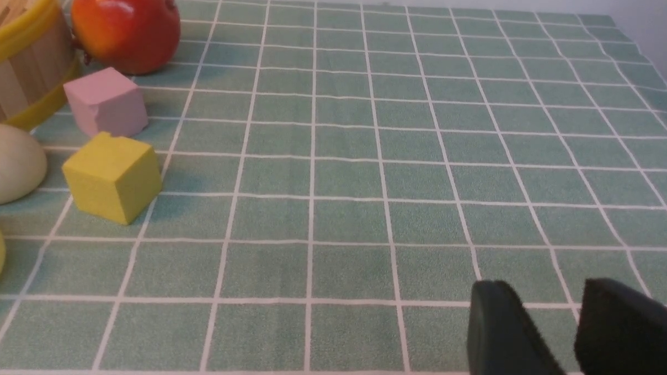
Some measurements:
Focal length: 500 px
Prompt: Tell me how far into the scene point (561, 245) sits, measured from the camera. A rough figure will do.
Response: 30 cm

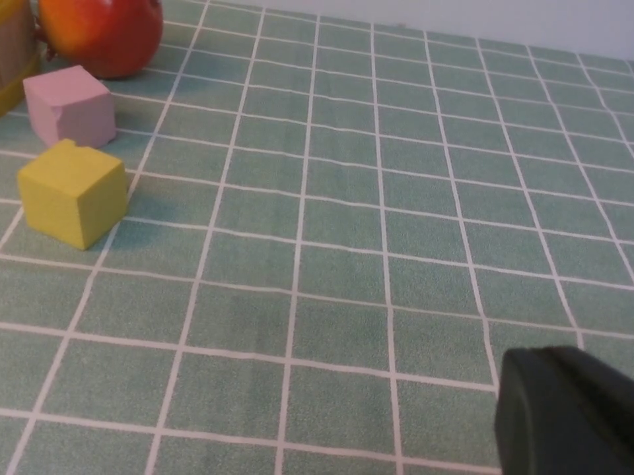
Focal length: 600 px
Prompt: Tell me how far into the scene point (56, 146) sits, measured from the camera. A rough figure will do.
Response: 29 cm

